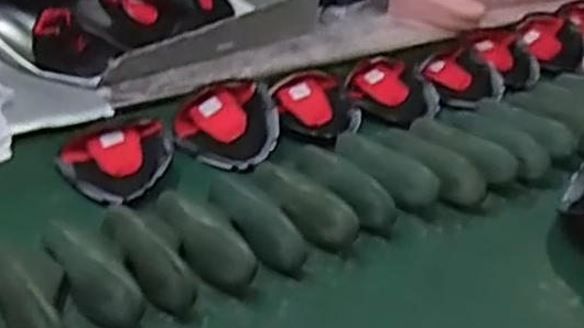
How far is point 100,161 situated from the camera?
4.087 ft

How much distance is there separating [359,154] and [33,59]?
641 mm

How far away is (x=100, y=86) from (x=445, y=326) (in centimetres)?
76.3

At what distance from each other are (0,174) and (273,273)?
0.471 metres

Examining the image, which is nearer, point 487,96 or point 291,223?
point 291,223

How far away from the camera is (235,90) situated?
140.3 centimetres

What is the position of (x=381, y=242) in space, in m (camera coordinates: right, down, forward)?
(0.138, 0.121, 1.207)

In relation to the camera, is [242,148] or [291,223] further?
[242,148]

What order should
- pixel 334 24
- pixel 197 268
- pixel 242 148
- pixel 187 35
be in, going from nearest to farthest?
1. pixel 197 268
2. pixel 242 148
3. pixel 187 35
4. pixel 334 24

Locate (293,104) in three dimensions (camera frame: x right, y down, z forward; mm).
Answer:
(3, -113, 1465)

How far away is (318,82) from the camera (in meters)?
1.503

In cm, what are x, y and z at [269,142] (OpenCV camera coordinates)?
(-3.9, -3.7, 132.7)

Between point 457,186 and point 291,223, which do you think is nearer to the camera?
point 291,223

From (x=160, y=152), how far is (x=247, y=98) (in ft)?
0.706

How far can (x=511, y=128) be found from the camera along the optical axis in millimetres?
1500

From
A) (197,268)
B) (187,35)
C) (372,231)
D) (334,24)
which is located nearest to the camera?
(197,268)

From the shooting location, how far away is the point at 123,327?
93.7 centimetres

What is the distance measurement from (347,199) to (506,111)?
53.5 centimetres

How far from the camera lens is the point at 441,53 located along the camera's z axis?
5.605 feet

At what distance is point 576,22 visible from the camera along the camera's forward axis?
195.9 cm

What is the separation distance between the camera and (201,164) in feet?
4.343

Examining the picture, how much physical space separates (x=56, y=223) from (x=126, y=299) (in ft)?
0.731

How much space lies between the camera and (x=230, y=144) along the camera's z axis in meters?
1.365
